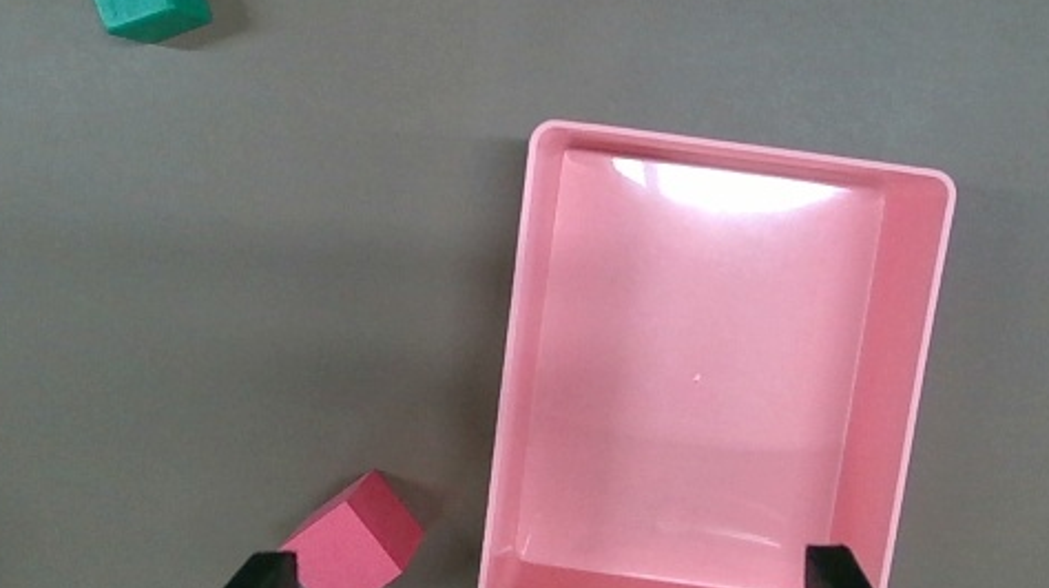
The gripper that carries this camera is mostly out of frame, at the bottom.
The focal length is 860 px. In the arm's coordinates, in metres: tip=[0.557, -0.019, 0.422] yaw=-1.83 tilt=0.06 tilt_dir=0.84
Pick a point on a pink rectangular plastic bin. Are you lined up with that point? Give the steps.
Pink rectangular plastic bin: pixel (724, 301)
Spot straight below the gripper: (622, 284)
Gap right in the picture: about 0.069 m
Gap up in the picture: about -0.012 m
Picture right, in the arm's axes = (cos(yaw), sin(yaw)) = (cos(-1.83), sin(-1.83)) = (-0.256, -0.967)
Picture up, in the arm's axes = (-sin(yaw), cos(yaw)) = (0.967, -0.256)
Move = gap right * picture right + gap up * picture up = 0.069 * (-0.256, -0.967) + (-0.012) * (0.967, -0.256) = (-0.029, -0.064) m
Goal = tip + move = (0.557, -0.019) + (-0.029, -0.064) = (0.528, -0.083) m
Length of the move = sqrt((-0.029)^2 + (-0.064)^2) = 0.070 m
Lined up (within 0.02 m)? 0.070 >= 0.02, so no
